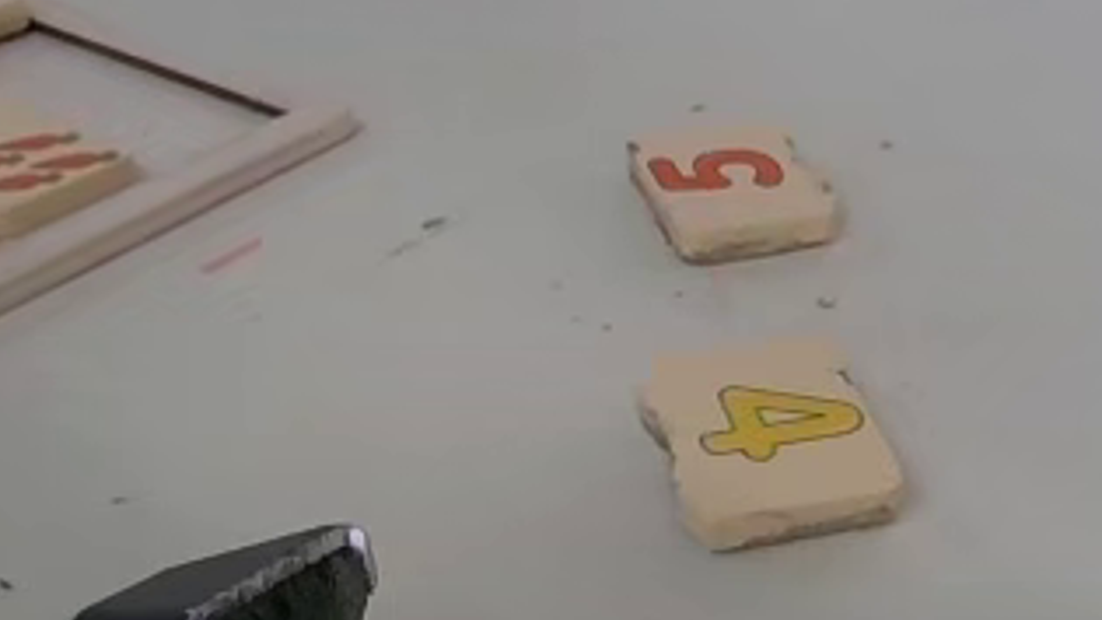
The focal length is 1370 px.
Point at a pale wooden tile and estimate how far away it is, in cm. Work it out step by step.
Position in the image: (781, 457)
Edge pixels: (672, 459), (871, 423)
Apparent span = √((871 − 672)² + (459 − 423)²) = 202 px
Physical span ≈ 2.6 cm
Depth = focal length × physical span / apparent span = 1370 × 2.6 / 202 = 17.6 cm
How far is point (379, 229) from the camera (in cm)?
21.9
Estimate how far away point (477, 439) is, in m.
0.18
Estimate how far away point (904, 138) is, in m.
0.24
